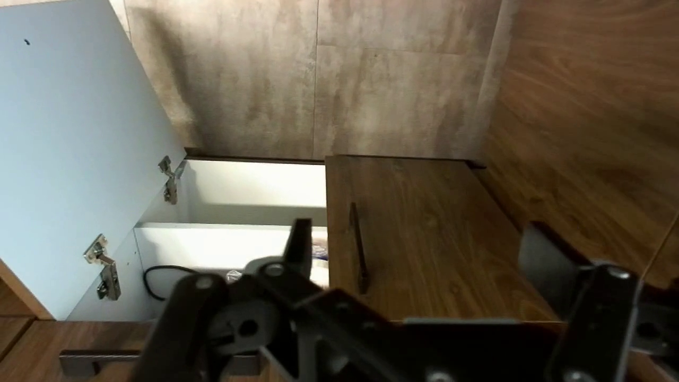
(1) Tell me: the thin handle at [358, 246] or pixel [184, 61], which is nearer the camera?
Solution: thin handle at [358, 246]
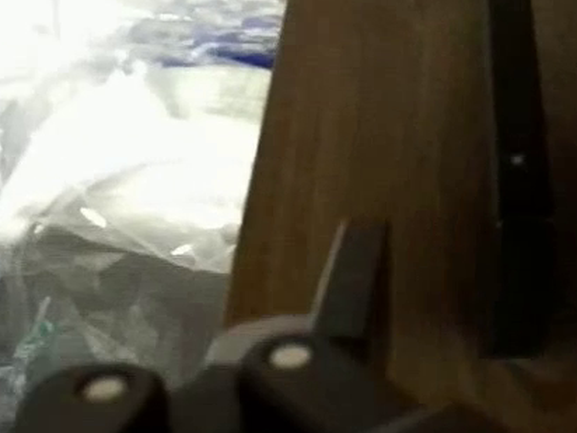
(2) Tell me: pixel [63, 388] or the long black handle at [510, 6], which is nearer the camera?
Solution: pixel [63, 388]
